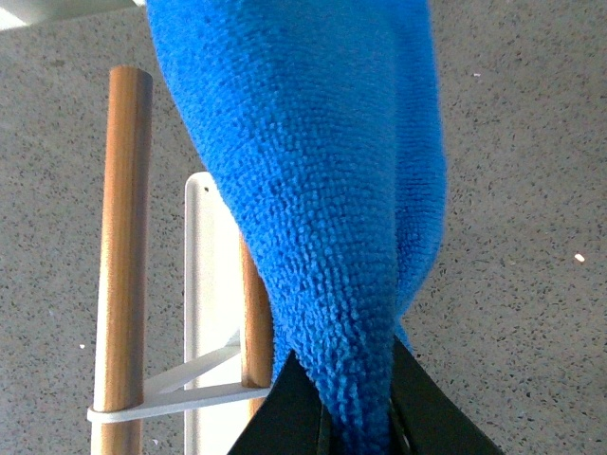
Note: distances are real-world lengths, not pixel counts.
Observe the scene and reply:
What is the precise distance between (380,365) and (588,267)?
0.757 ft

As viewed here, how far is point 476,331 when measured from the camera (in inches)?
9.31

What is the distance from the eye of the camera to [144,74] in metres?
0.137

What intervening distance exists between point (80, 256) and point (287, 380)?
0.277 m

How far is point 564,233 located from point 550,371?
8.6cm

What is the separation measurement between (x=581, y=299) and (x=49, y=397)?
14.47 inches

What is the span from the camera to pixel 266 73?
84mm

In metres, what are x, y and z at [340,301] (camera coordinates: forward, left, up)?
(0.068, -0.007, -0.012)

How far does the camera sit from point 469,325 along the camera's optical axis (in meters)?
0.238

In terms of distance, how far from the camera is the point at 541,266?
0.778 ft

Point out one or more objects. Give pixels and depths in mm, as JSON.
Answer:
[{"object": "towel", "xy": [322, 190], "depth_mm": 75}, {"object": "speckled grey desktop", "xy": [531, 238], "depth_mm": 241}]

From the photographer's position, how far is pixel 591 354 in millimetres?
225

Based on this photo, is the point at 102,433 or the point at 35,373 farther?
the point at 35,373

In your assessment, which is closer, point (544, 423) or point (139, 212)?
point (139, 212)

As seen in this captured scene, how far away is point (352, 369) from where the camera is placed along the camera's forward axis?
6.6 centimetres

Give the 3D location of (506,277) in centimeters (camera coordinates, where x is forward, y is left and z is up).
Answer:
(23.9, -13.0, -2.8)

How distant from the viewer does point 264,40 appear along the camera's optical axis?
0.087 m

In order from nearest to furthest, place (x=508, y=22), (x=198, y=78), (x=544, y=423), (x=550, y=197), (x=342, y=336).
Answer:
(x=342, y=336), (x=198, y=78), (x=544, y=423), (x=550, y=197), (x=508, y=22)
